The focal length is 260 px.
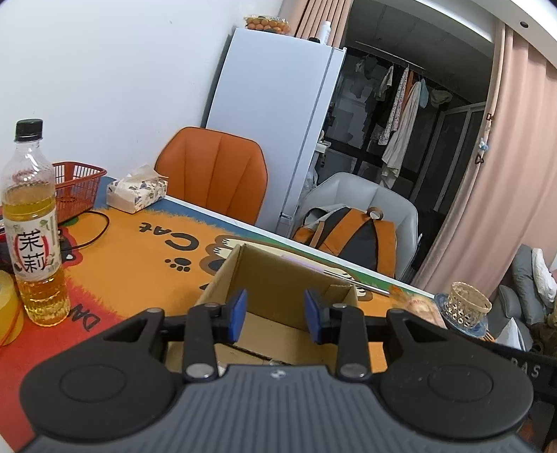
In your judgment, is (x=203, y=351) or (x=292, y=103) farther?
(x=292, y=103)

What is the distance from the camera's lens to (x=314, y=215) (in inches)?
37.06

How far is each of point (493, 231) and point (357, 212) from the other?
1347mm

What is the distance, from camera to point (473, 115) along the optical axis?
1.853 meters

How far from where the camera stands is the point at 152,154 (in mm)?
898

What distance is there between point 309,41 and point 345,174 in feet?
2.055

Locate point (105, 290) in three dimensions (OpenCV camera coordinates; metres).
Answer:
(-0.235, 0.085, 0.293)

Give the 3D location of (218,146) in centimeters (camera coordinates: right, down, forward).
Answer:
(-25.9, -34.5, 107.9)

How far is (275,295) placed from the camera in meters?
0.331

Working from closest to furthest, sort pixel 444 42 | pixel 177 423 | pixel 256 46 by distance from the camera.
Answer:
pixel 177 423 → pixel 256 46 → pixel 444 42

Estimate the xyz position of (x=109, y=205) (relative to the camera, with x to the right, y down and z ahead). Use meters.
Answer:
(-0.379, -0.049, 0.500)

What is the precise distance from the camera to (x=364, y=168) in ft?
10.623

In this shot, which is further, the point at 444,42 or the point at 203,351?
the point at 444,42

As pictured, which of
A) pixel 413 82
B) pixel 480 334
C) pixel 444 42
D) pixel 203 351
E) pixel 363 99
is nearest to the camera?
pixel 203 351

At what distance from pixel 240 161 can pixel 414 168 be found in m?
2.758

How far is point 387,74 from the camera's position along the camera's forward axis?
211.9cm

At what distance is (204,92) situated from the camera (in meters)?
1.065

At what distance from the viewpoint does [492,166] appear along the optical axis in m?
1.273

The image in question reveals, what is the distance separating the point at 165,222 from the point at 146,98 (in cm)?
51.8

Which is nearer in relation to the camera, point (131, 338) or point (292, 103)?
point (131, 338)

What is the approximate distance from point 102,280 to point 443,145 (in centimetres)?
327.3

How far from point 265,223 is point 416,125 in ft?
8.930

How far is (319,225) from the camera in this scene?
34.58 inches
